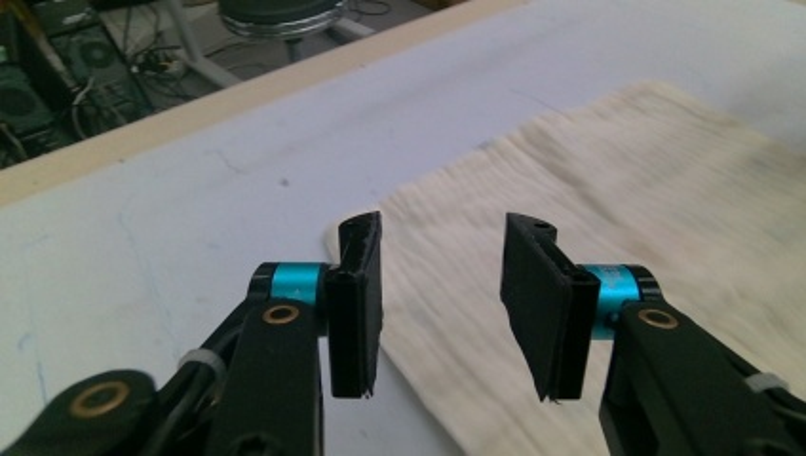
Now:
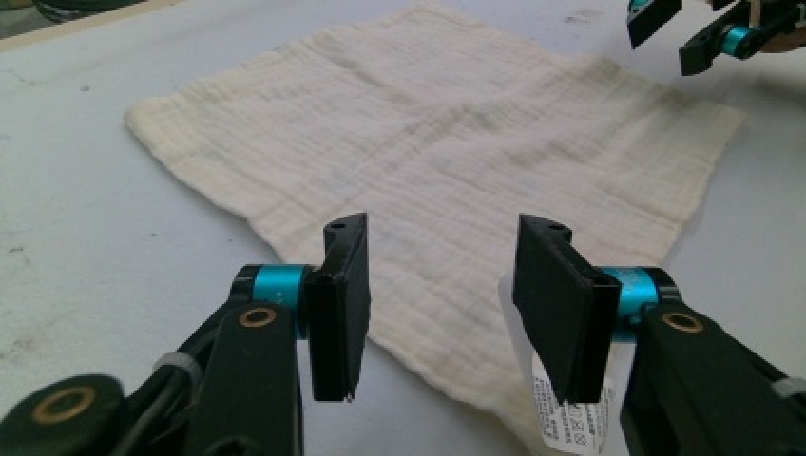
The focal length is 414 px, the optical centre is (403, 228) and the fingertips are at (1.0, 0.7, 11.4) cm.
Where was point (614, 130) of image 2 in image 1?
out of view
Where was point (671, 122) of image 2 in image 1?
out of view
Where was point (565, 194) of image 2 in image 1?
out of view
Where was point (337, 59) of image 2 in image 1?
[555, 168]
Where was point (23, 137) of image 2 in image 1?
[230, 245]
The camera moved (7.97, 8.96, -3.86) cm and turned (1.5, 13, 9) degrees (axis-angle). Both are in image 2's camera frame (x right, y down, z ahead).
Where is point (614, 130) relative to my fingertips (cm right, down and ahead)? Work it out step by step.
Match in image 1: out of view, so can't triangulate
Depth: about 27.3 cm
Right of the camera: about 14.1 cm
Down from the camera: about -6.5 cm
Offset = (right, down, depth) - fingertips = (14.1, -6.5, 27.3) - (1.0, 0.7, 11.4) = (13.1, -7.2, 15.9) cm
Between the fingers? no
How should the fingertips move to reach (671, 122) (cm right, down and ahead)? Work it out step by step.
Match in image 1: out of view, so can't triangulate
Depth: about 28.2 cm
Right of the camera: about 18.5 cm
Down from the camera: about -7.3 cm
Offset = (right, down, depth) - fingertips = (18.5, -7.3, 28.2) - (1.0, 0.7, 11.4) = (17.5, -8.0, 16.8) cm
Between the fingers? no
